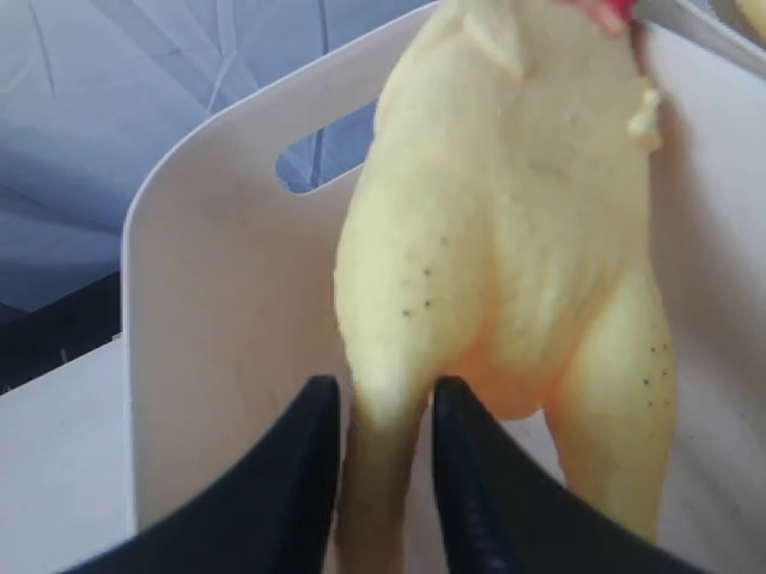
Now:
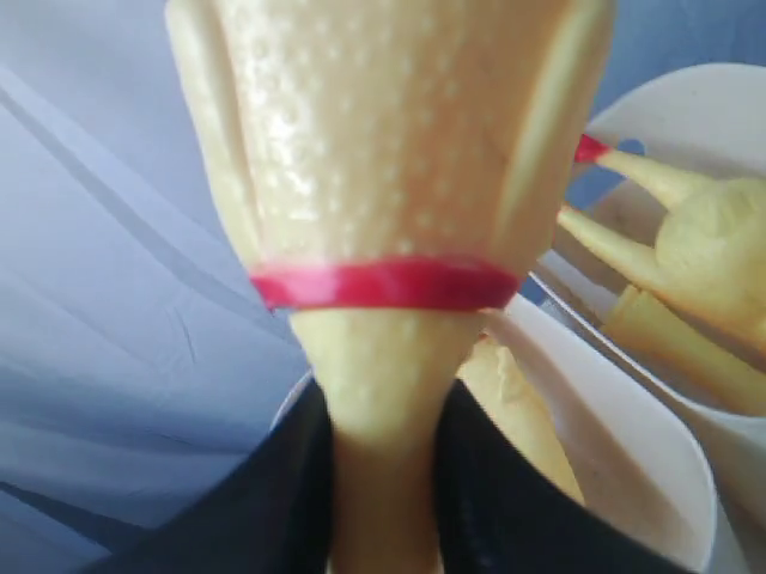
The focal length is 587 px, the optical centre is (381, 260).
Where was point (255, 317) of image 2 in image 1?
[153, 45]
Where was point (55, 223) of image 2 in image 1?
out of view
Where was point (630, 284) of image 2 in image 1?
out of view
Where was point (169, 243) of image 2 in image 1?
out of view
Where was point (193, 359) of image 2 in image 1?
[50, 84]
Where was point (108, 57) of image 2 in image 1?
out of view
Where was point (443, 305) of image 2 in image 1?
moved
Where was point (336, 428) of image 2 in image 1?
moved
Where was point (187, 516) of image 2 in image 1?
on the gripper
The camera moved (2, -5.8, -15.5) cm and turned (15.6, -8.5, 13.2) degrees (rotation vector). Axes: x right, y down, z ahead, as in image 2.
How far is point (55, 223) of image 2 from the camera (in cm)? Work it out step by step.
In image 1: out of view, so can't triangulate
Depth ≈ 51.5 cm
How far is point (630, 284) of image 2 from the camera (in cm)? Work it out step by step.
In image 1: out of view, so can't triangulate
Depth ≈ 35.4 cm
